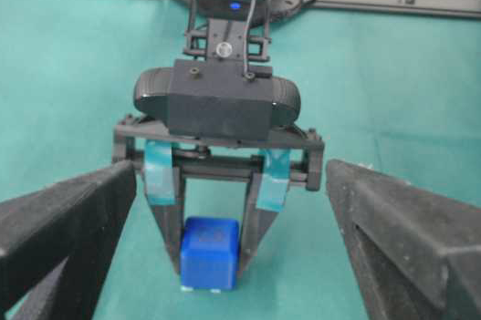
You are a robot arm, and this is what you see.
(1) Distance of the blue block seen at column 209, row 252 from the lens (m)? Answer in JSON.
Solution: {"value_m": 0.39}
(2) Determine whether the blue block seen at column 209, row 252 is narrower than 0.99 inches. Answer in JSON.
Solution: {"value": false}
